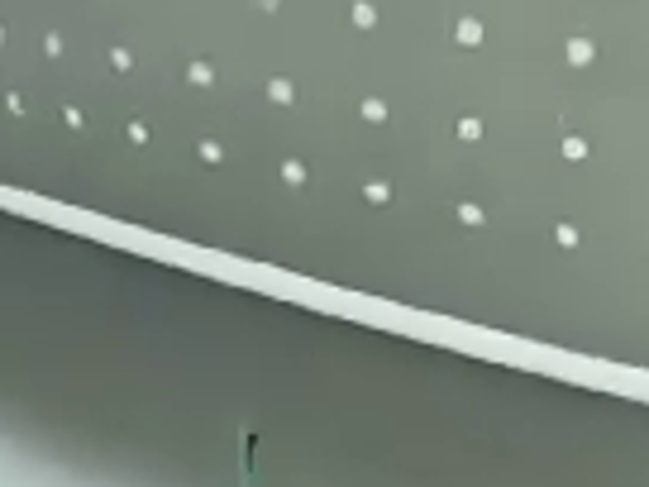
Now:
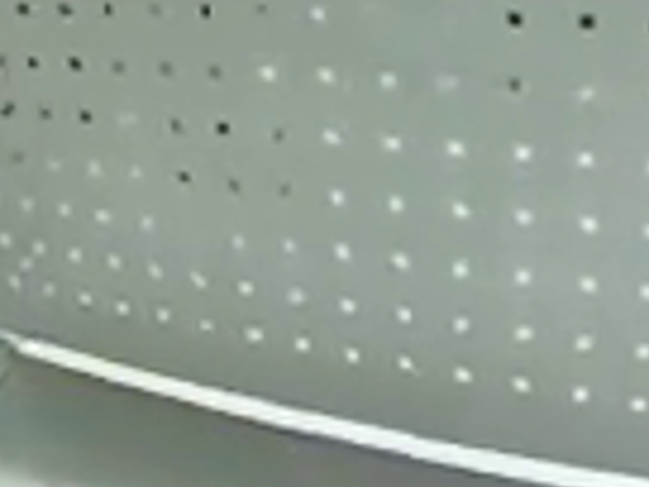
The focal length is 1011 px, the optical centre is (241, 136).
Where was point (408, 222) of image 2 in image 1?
out of view
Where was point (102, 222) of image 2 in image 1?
out of view
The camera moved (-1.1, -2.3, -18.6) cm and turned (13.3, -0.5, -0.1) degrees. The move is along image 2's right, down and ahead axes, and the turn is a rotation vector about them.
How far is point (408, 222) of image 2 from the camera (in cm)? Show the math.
In image 1: out of view, so can't triangulate
Depth by eye ≈ 39.5 cm
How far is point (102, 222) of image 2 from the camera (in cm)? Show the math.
In image 1: out of view, so can't triangulate
Depth by eye ≈ 48.7 cm
